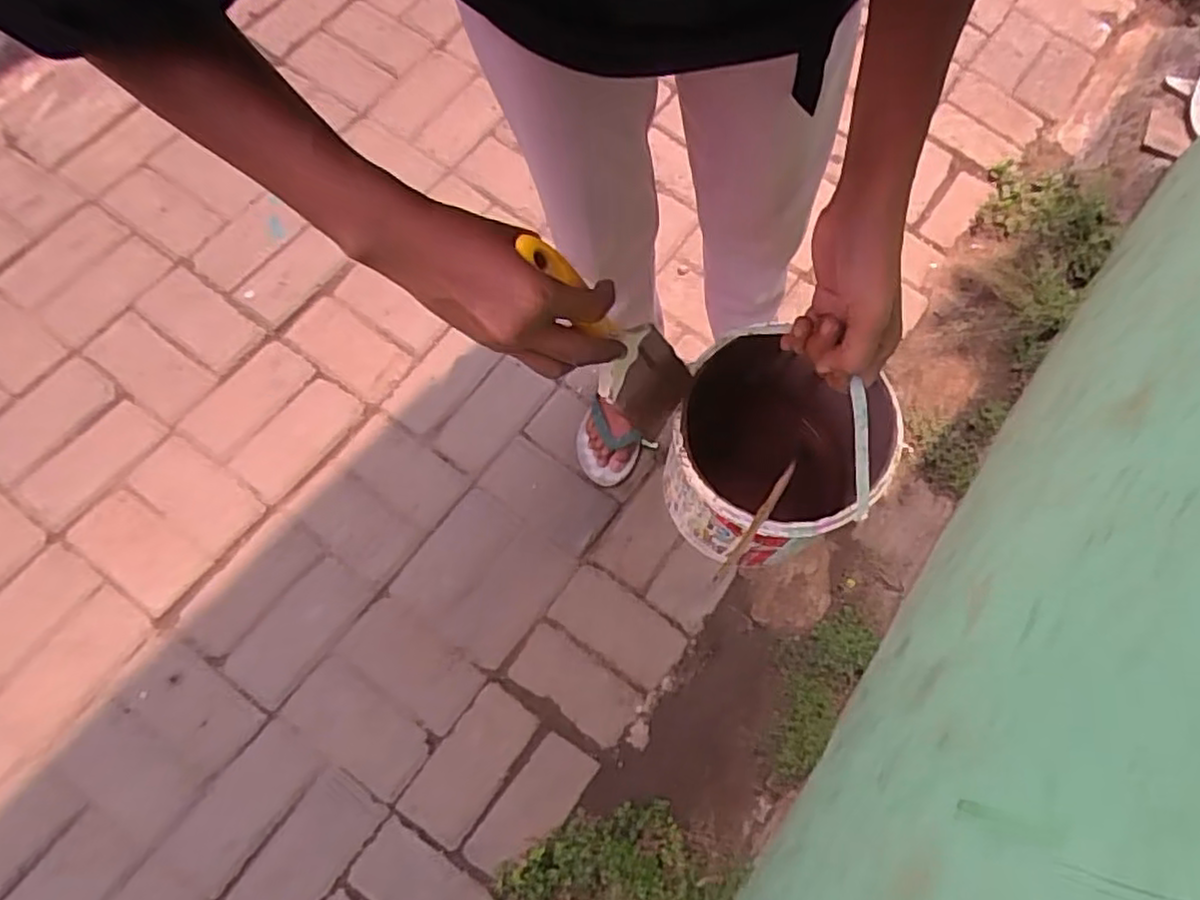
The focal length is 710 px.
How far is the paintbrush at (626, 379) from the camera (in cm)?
48.0
